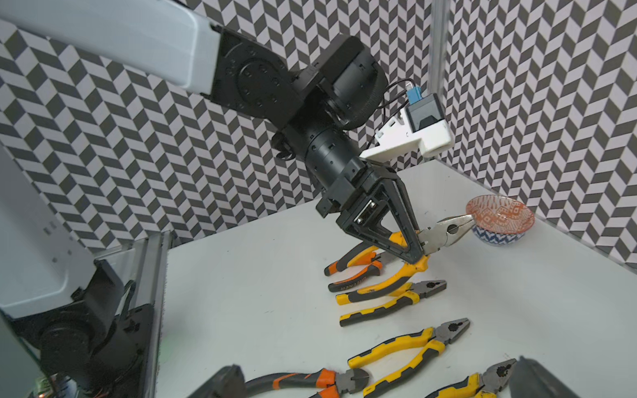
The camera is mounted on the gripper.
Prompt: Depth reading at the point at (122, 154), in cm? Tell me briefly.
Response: The depth of the point at (122, 154) is 58.6 cm.

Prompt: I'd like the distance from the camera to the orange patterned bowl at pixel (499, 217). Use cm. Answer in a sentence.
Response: The orange patterned bowl at pixel (499, 217) is at a depth of 50.3 cm.

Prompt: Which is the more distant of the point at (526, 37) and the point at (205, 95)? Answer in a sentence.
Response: As for the point at (526, 37) and the point at (205, 95), the farther away is the point at (526, 37).

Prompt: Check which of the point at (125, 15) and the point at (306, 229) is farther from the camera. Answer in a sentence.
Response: Between the point at (125, 15) and the point at (306, 229), the one lying at greater depth is the point at (306, 229).

